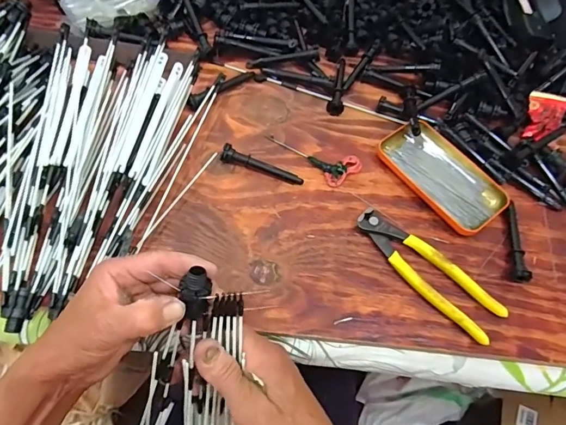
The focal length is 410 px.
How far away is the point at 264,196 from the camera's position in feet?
1.48

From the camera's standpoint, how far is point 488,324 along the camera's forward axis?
0.40 metres

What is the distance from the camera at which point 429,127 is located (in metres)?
0.50

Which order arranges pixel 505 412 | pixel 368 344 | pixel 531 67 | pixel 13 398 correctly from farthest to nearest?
pixel 505 412
pixel 531 67
pixel 368 344
pixel 13 398

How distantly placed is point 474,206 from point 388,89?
190 mm

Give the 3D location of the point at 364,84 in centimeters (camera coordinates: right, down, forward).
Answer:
(10.9, -17.1, 54.9)

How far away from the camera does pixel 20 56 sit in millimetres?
476

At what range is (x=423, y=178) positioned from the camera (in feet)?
1.58

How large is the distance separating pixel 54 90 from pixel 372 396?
0.83 meters

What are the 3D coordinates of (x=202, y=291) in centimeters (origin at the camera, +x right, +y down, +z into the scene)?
(-5.8, 5.7, 29.7)

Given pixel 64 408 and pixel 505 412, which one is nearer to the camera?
pixel 64 408

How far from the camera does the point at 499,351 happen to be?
0.39 metres

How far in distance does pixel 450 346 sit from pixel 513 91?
0.35 meters

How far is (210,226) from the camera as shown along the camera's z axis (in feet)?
1.41

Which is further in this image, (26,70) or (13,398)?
(26,70)

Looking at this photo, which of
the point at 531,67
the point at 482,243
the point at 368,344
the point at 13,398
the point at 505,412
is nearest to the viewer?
the point at 13,398

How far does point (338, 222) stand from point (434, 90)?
235 mm

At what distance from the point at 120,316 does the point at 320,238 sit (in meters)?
0.22

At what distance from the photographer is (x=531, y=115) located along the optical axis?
52.2 cm

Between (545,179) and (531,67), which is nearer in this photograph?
(545,179)

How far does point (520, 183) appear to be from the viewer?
19.22 inches

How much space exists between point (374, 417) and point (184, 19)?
82.7cm

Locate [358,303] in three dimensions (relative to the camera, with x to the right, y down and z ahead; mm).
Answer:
(75, 89, 404)
